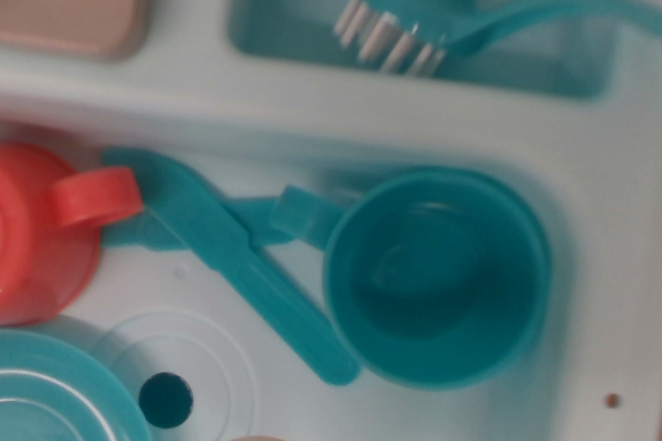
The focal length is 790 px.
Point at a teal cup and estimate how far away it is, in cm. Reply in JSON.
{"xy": [435, 269], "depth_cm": 24.6}
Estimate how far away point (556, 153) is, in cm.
18.9
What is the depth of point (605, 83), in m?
0.190
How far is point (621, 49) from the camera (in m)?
0.187
